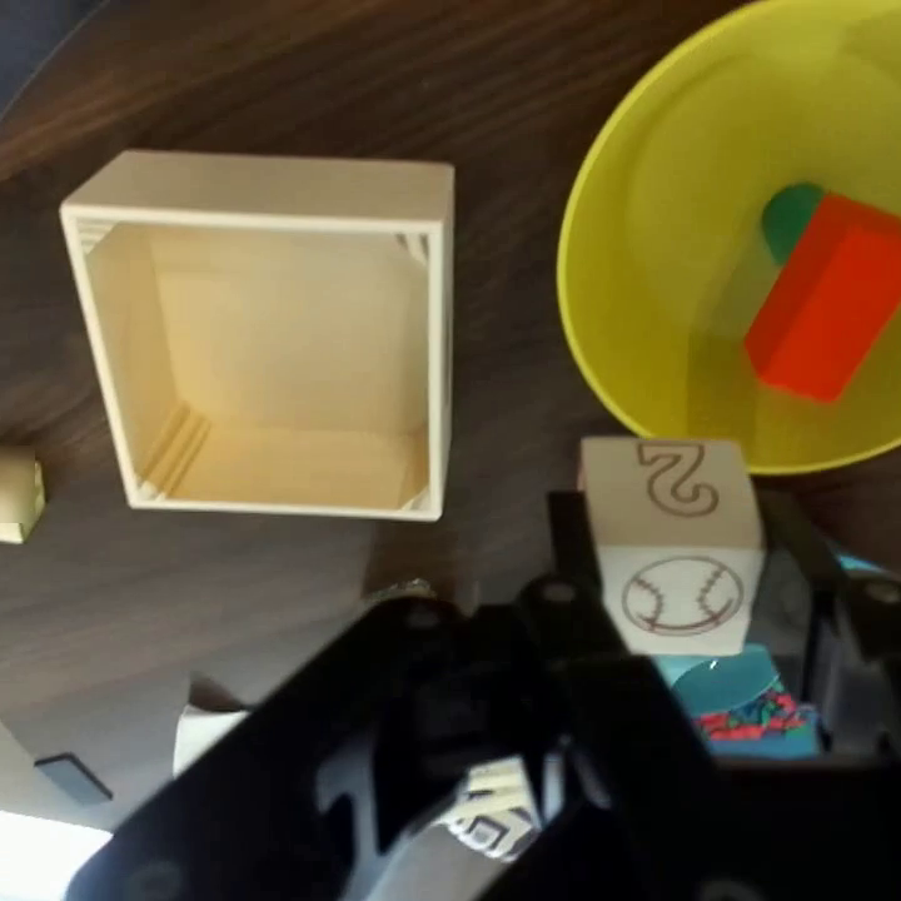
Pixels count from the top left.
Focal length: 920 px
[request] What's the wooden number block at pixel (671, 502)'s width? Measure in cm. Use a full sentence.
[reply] The wooden number block at pixel (671, 502) has a width of 2.8 centimetres.
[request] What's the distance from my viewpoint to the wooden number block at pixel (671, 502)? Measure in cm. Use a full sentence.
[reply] The wooden number block at pixel (671, 502) lies at roughly 15.7 centimetres from the camera.
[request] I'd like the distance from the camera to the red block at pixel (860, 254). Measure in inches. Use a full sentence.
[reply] The estimated depth of the red block at pixel (860, 254) from the camera is 11.2 inches.
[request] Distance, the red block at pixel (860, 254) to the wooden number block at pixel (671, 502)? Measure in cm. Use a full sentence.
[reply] The actual distance between the red block at pixel (860, 254) and the wooden number block at pixel (671, 502) is close to 16.7 centimetres.
